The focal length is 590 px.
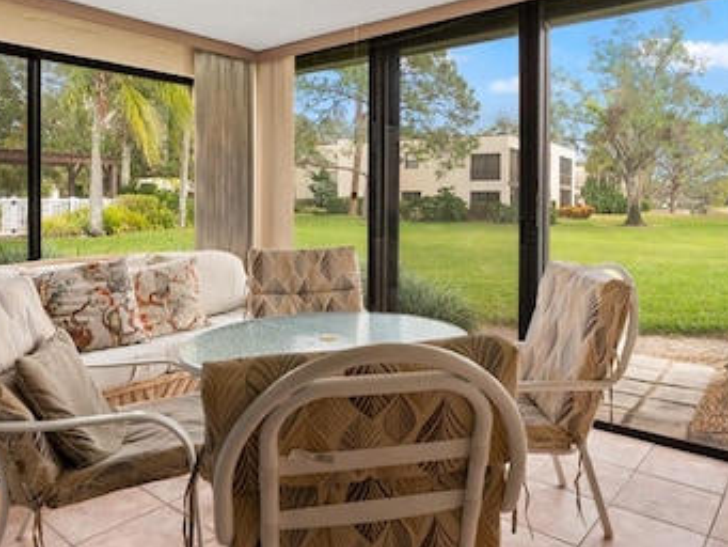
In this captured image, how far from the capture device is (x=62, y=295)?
3201mm

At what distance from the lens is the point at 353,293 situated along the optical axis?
3174 millimetres

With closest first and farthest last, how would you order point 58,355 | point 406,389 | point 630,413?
point 406,389, point 58,355, point 630,413

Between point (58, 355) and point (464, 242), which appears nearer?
point (58, 355)

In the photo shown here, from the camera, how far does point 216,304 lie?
12.9 feet

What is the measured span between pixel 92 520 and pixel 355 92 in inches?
118

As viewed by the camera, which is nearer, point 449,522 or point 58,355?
point 449,522

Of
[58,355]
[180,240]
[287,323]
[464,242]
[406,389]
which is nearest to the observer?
[406,389]

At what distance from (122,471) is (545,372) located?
1.38 m

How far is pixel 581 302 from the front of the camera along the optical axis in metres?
1.98

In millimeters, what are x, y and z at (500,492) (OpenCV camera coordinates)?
(265, 409, 1156)

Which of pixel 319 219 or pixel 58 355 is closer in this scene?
pixel 58 355

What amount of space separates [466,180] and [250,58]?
86.3 inches

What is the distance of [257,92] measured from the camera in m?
4.76

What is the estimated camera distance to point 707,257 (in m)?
2.69

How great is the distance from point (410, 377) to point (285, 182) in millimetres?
3898

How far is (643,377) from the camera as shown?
300 centimetres

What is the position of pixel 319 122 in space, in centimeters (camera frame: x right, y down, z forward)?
(-33, -117, 446)

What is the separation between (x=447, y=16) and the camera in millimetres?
3426

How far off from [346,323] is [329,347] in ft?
1.27

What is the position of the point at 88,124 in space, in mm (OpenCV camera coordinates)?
(-1811, -1006, 3995)

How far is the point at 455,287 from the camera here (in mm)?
3739

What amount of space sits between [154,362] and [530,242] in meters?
2.01
